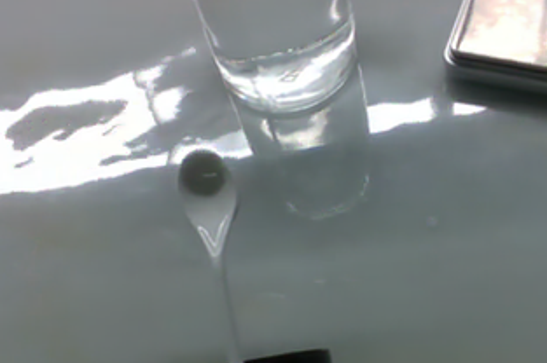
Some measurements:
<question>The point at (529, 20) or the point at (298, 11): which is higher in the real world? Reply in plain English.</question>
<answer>The point at (298, 11) is higher.</answer>
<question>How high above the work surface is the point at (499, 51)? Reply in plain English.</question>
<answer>It's 1.6 cm up.</answer>
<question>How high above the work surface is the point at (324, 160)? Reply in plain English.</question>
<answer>It's 0.0 cm up.</answer>
